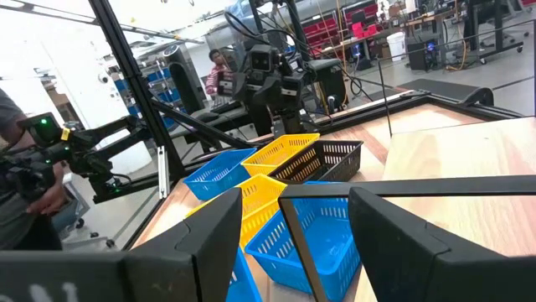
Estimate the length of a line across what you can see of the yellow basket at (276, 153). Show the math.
True size ≈ 15.8 cm
Edge pixels: (248, 172), (305, 134)
Apparent size = sqrt((305 - 248)^2 + (172 - 134)^2) = 69 px
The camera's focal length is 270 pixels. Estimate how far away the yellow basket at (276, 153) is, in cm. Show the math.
Depth = focal length * true size / apparent size = 270 * 15.8 / 69 = 61.8 cm
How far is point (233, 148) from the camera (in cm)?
87.4
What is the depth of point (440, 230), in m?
0.07
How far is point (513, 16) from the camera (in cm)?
292.1
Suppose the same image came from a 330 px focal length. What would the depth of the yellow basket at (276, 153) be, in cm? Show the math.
Depth = focal length * true size / apparent size = 330 * 15.8 / 69 = 75.6 cm
